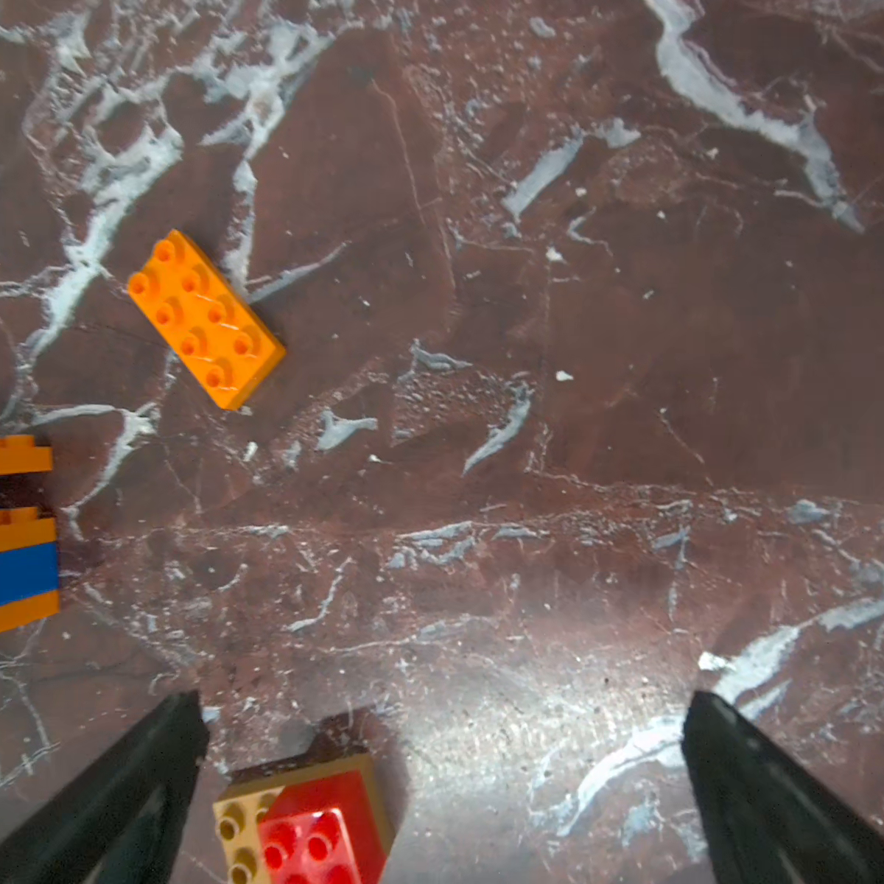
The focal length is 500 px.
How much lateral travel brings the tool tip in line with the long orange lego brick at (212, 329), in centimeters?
Left 8.9 centimeters.
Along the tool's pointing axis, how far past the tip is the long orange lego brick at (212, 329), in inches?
5.0 inches.
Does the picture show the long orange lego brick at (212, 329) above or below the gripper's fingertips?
Above.
